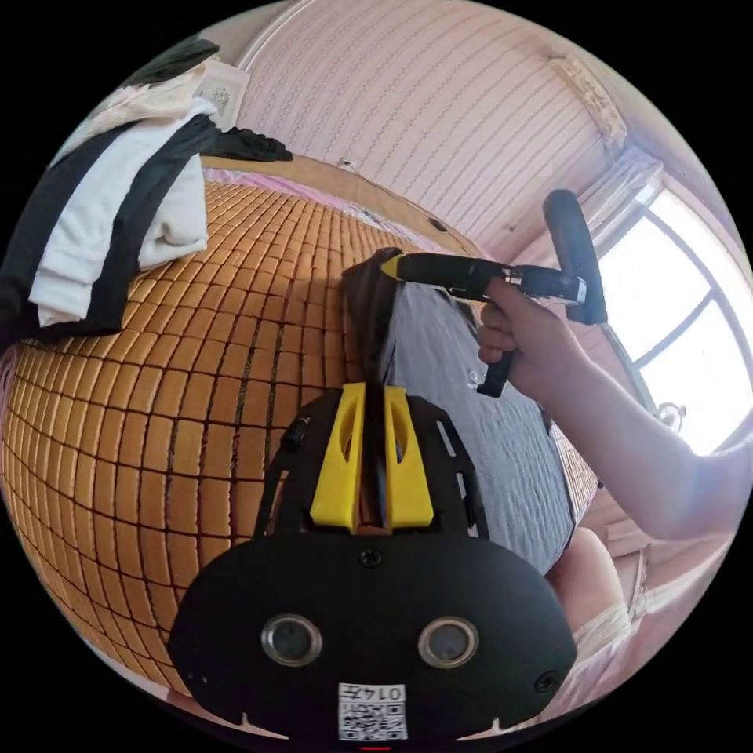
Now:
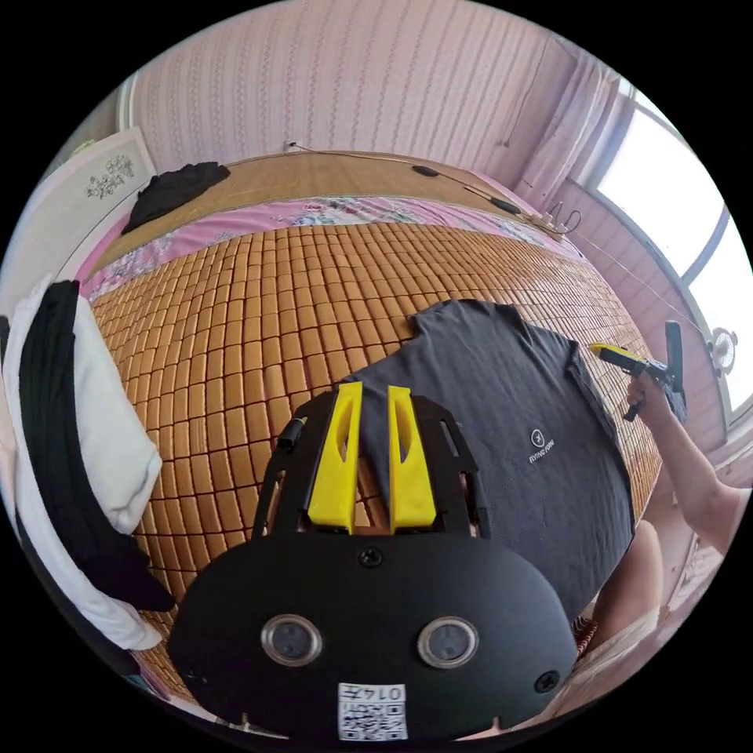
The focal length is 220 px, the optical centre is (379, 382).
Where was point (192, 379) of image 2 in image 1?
[247, 236]
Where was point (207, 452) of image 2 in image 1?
[239, 267]
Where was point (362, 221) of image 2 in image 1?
[382, 229]
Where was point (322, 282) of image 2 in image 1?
[349, 240]
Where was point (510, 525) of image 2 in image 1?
[452, 414]
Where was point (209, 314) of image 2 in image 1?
[270, 217]
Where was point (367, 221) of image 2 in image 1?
[385, 230]
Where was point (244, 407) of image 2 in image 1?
[280, 260]
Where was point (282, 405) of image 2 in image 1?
[307, 270]
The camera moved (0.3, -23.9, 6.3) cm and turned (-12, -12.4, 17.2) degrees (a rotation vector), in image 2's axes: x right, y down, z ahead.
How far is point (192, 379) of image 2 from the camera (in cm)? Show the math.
In image 1: (247, 236)
Lens distortion: too large to triangulate
Depth ≈ 22.8 cm
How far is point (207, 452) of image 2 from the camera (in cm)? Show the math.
In image 1: (239, 267)
Lens distortion: too large to triangulate
Depth ≈ 19.9 cm
